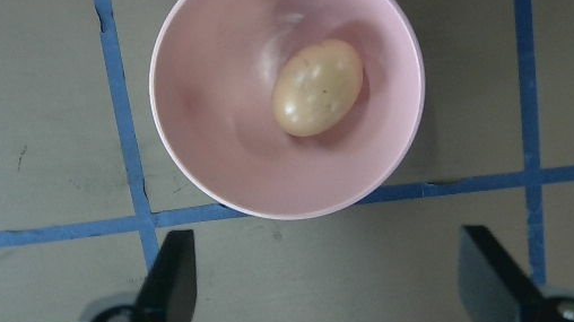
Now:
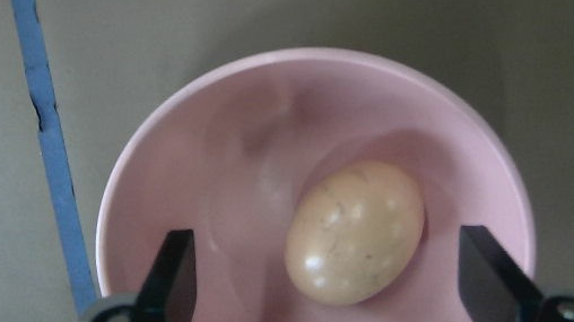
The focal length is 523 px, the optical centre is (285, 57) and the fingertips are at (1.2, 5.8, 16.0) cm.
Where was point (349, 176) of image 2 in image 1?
[313, 46]
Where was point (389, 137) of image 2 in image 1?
[342, 27]
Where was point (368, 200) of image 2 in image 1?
[325, 61]
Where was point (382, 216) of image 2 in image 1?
[334, 73]
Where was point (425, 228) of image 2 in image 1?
[365, 88]
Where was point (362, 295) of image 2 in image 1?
[321, 127]
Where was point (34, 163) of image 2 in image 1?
[96, 55]
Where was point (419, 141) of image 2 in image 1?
[361, 28]
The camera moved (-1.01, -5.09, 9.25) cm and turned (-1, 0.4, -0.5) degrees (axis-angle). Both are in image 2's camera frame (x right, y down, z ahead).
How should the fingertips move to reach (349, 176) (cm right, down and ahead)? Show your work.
Match in image 1: (313, 46)
Lens distortion: small
Corrected for the turn = (313, 46) rotated by (1, -0.4, 0.5) degrees = (309, 37)
Parallax in y = 37 - 176 = -139 px
Pixels from centre = 37 - 57 = -20 px
Depth = (focal length * move down - pixels from centre * move ahead) / parallax = (523 * (-5.09) - (-20) * 9.25) / (-139) = (-2662.07 - (-185)) / (-139) = -2477.07 / (-139) = 17.8 cm
Right of the camera = (x - centre x) * depth / focal length = (349 - 285) * 17.8 / 523 = 2.2 cm
Down from the camera = (y - centre y) * depth / focal length = (176 - 57) * 17.8 / 523 = 4.1 cm
From the fingertips = (right, down, depth) - fingertips = (2.2, 4.1, 17.8) - (1.2, 5.8, 16.0) = (1.0, -1.7, 1.8) cm
Is that point where the fingertips would close? no
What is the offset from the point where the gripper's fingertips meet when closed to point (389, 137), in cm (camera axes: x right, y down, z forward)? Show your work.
Match in image 1: (342, 27)
Lens distortion: small
Corrected for the turn = (342, 27) rotated by (1, -0.4, 0.5) degrees = (339, 18)
Parallax in y = 18 - 137 = -119 px
Pixels from centre = 18 - 57 = -39 px
Depth = (focal length * move down - pixels from centre * move ahead) / parallax = (523 * (-5.09) - (-39) * 9.25) / (-119) = (-2662.07 - (-360.75)) / (-119) = -2301.32 / (-119) = 19.3 cm
Right of the camera = (x - centre x) * depth / focal length = (389 - 285) * 19.3 / 523 = 3.8 cm
Down from the camera = (y - centre y) * depth / focal length = (137 - 57) * 19.3 / 523 = 3.0 cm
From the fingertips = (right, down, depth) - fingertips = (3.8, 3.0, 19.3) - (1.2, 5.8, 16.0) = (2.6, -2.8, 3.3) cm
Is that point where the fingertips would close? no
